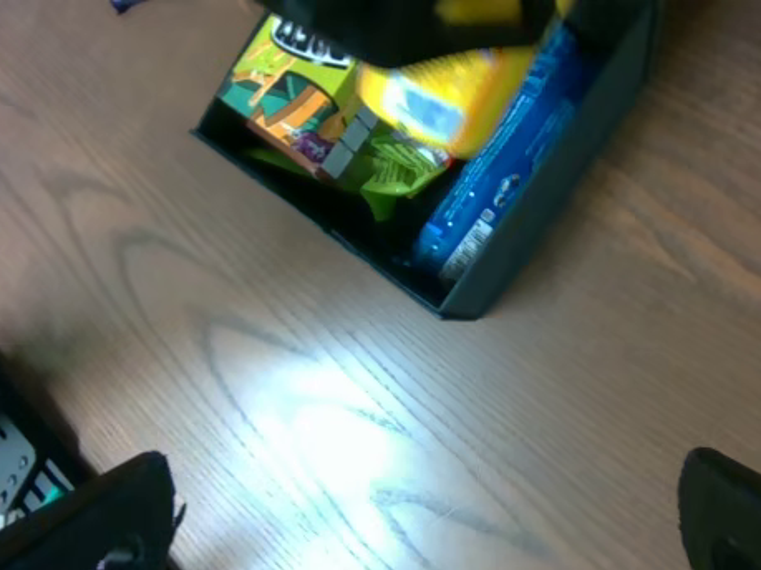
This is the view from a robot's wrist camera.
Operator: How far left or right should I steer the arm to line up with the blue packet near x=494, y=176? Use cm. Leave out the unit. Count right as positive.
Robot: +4.1
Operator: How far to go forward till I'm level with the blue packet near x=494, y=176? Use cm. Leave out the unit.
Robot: 22.8
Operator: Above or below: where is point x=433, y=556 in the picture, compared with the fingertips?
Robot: below
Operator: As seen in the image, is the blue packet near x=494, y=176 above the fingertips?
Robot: yes
